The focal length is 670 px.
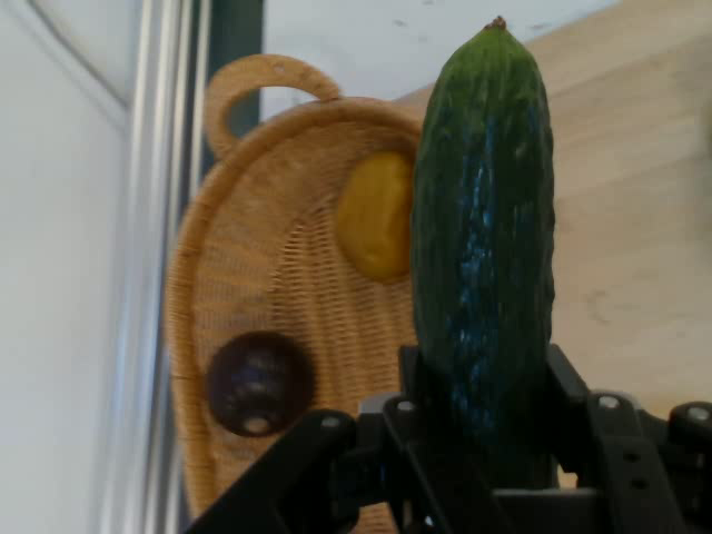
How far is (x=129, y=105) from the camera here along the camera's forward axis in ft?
2.364

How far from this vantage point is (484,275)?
0.473ft

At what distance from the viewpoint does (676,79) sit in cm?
42.7

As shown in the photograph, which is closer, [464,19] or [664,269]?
[664,269]

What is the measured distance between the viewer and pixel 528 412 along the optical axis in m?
0.151

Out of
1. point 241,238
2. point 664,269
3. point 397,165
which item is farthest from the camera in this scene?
point 241,238

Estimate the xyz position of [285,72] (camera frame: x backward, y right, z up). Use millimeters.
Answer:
(-439, -46, 126)

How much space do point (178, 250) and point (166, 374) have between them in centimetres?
18.9

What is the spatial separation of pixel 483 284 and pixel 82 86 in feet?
2.144

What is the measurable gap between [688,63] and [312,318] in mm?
314

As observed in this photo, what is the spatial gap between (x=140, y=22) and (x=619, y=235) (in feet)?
1.782

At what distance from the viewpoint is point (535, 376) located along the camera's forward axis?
15.1 centimetres

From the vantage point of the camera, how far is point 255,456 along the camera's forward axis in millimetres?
514

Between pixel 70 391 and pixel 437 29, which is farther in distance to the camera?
pixel 70 391

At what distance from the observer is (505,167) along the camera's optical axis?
140 millimetres

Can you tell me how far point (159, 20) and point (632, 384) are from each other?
580mm

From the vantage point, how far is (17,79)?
0.637 metres

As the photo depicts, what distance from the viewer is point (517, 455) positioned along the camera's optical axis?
151 millimetres

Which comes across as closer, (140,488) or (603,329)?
(603,329)

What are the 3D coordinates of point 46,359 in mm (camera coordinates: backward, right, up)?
(-650, -297, -90)

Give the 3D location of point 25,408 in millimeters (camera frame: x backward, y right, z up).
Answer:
(-630, -307, -132)

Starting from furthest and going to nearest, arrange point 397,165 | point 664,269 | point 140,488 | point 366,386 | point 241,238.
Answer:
point 140,488 → point 241,238 → point 366,386 → point 397,165 → point 664,269
